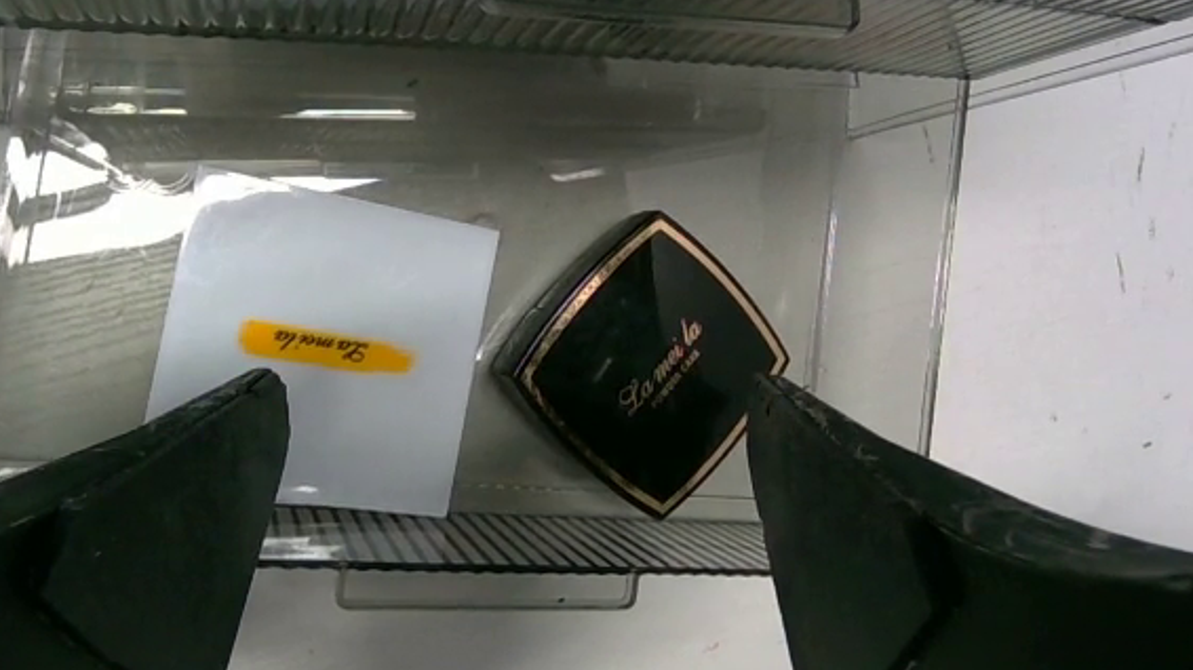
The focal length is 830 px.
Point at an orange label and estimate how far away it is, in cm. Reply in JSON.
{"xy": [279, 342], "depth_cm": 19.6}
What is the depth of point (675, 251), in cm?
22.3
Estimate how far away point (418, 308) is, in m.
0.21
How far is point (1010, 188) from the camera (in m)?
0.30
